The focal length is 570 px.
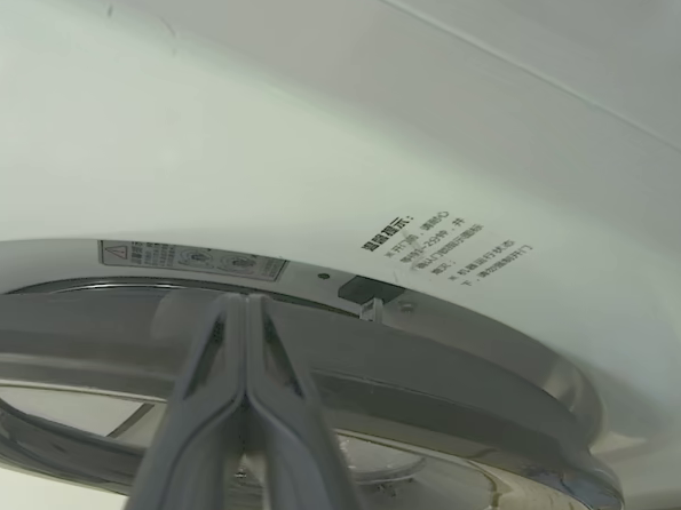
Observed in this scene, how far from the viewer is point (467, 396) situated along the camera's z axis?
228 millimetres

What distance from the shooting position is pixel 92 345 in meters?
0.183

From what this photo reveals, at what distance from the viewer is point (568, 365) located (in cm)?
28.9

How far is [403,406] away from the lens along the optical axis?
0.206 meters

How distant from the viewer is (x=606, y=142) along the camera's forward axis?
0.238 meters
